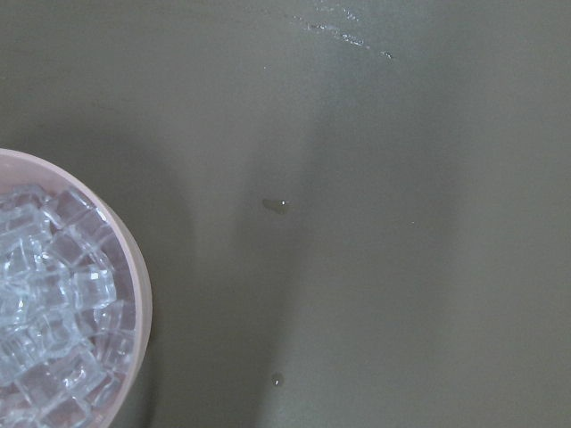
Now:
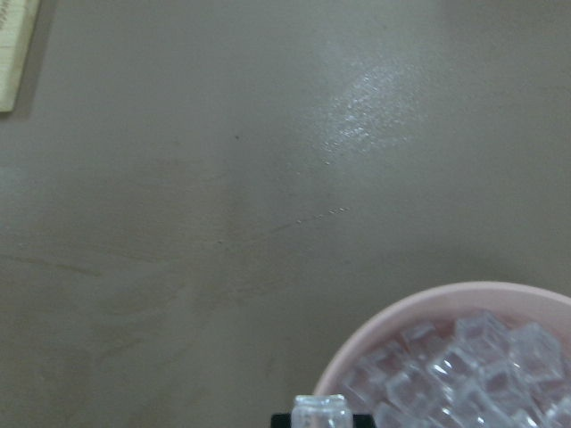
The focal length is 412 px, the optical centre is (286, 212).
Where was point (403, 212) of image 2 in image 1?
[105, 96]
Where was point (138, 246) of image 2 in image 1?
out of view
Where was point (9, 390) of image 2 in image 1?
out of view
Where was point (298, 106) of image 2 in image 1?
out of view
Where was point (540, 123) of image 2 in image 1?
[263, 48]
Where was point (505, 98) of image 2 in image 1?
[244, 14]
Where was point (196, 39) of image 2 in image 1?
out of view
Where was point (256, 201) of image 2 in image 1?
out of view
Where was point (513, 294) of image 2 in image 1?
[52, 172]
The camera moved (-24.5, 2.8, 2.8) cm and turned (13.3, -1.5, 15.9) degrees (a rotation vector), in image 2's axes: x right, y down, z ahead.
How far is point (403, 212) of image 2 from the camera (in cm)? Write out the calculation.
Same point in image 1: (105, 96)
Lens distortion: small
Without the rotation = (105, 96) rotated by (-13.3, 1.5, -15.9) degrees = (111, 244)
Shift in x = 111 − 403 = -292 px
Pixels from centre = 111 − 286 = -175 px
Depth = (focal length × move right − pixels from centre × move ahead) / shift = (412 × (-24.5) − (-175) × 2.8) / (-292) = (-10094 − (-490)) / (-292) = -9604 / (-292) = 32.9 cm
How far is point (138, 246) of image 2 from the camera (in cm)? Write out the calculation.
Same point in image 1: out of view, so can't triangulate
Estimated depth ≈ 34.6 cm
